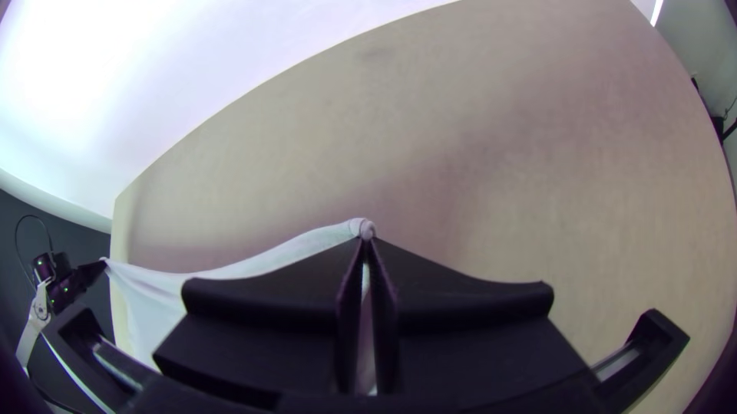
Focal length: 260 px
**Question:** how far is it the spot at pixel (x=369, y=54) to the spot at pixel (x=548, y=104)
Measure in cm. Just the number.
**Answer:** 16.4

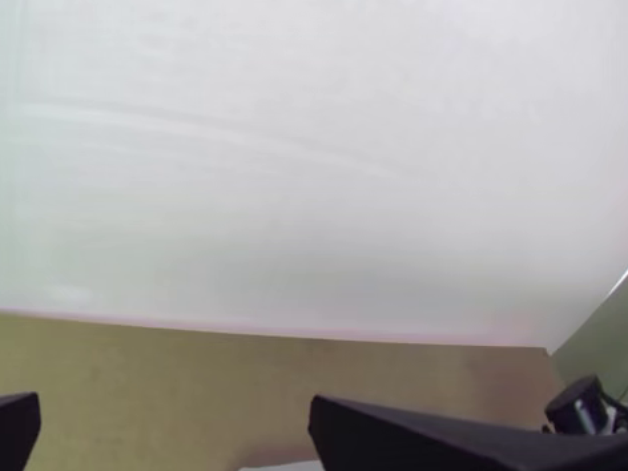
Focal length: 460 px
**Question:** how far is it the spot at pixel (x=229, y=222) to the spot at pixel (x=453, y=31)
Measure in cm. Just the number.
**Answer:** 29.7

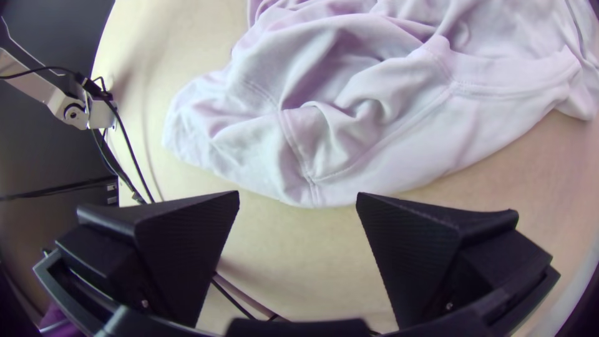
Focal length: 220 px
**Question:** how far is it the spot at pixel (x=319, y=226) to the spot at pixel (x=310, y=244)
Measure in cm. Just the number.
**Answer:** 2.2

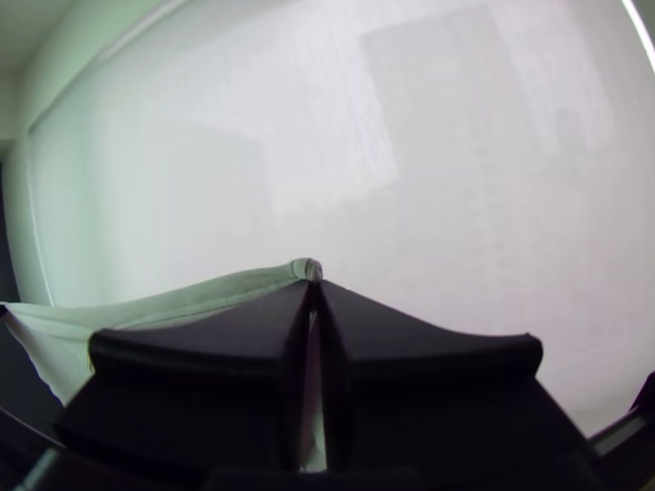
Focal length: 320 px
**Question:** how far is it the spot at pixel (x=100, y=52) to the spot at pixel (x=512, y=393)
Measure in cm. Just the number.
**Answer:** 100.7

